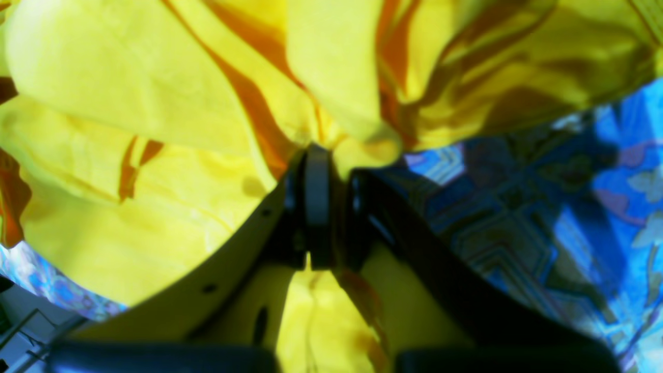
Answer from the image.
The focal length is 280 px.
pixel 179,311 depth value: 2.0 in.
